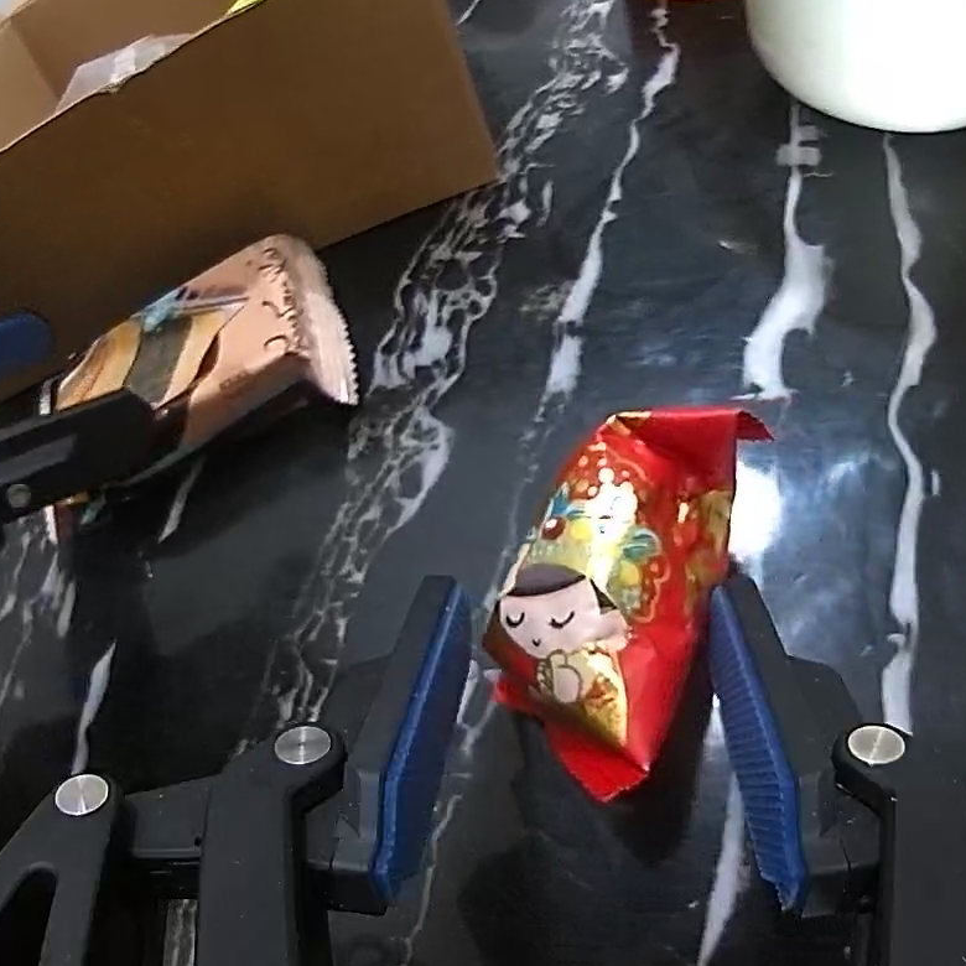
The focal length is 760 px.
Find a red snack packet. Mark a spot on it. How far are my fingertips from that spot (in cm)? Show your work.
Where the fingertips would meet: at (595, 608), depth ≈ 12.9 cm
Red snack packet: at (595, 628), depth ≈ 10.1 cm
Forward = object depth - fingertip depth = 10.1 - 12.9 = -2.8 cm
Right of the fingertips ≈ 0.0 cm
Down from the fingertips ≈ -0.5 cm
Straight-line distance = √(forward² + right² + down²) = √((-2.8)² + 0.0² + (-0.5)²) = 2.8 cm
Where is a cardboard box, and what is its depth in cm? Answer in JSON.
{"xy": [320, 114], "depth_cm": 19.2}
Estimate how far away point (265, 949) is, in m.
0.046
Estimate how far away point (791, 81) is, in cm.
21.6
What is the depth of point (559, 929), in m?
0.112
